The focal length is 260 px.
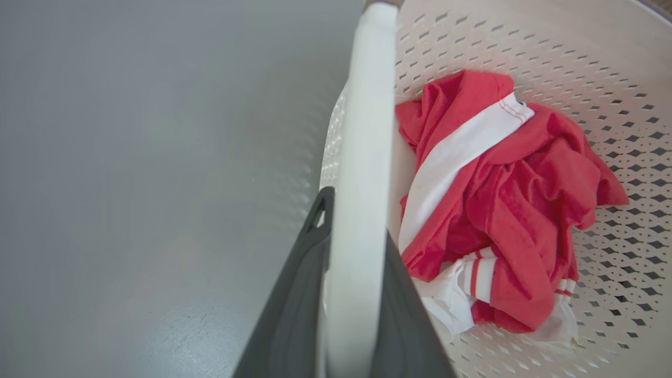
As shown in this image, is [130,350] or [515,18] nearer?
[515,18]

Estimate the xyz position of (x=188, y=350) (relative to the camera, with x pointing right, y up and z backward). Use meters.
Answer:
(-0.107, -0.124, -0.183)

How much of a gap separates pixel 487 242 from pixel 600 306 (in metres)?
0.110

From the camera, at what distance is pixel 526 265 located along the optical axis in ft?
0.492

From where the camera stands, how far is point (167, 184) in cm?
17.9

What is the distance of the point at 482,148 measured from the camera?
0.515 ft

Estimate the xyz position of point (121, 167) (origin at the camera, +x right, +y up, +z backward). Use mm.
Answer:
(-145, 9, -169)

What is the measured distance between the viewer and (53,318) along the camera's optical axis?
0.156m

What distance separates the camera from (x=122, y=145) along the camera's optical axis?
169 mm

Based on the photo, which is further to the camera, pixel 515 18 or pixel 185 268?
pixel 185 268

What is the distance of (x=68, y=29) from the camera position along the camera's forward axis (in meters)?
0.158

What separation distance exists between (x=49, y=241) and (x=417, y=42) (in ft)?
0.841

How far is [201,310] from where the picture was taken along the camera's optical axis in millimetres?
186

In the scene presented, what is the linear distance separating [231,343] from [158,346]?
50 millimetres

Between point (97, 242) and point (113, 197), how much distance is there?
0.104ft

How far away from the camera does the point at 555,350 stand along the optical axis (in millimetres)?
166

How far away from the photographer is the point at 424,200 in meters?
0.160

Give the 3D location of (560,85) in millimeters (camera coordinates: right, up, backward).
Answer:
(154, 65, -169)

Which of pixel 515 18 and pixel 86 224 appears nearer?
pixel 515 18

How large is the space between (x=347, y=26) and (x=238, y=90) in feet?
0.364

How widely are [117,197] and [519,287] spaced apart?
0.874 ft
